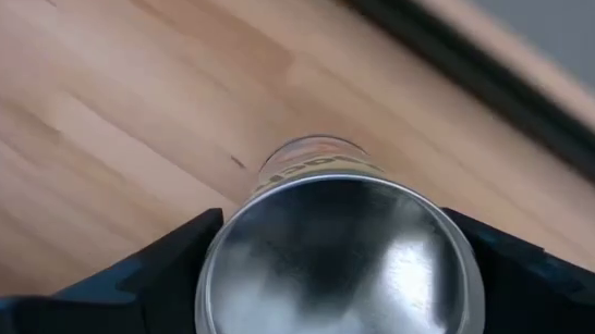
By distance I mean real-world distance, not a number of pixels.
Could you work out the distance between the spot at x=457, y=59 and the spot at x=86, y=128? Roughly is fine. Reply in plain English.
I get 24 centimetres.
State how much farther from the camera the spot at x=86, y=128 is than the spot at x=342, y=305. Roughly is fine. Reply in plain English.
Something like 12 centimetres.
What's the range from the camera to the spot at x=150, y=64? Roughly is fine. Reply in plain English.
It's 22 centimetres away.
